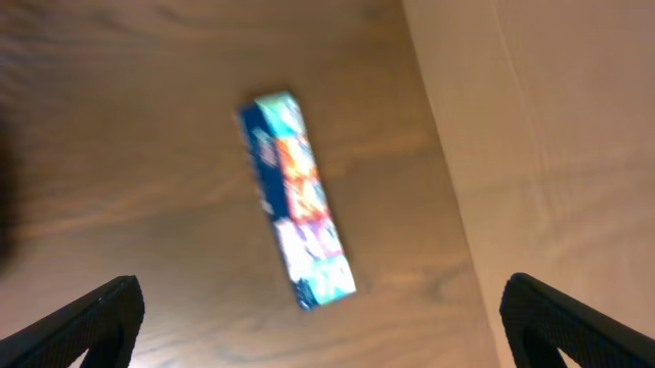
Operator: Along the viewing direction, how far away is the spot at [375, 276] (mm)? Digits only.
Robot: 483
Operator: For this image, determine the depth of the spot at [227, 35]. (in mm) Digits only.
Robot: 479
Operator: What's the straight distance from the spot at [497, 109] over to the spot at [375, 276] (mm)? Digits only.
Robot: 286
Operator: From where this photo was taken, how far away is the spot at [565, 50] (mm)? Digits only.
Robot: 353
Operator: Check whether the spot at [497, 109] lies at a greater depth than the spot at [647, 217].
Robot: yes
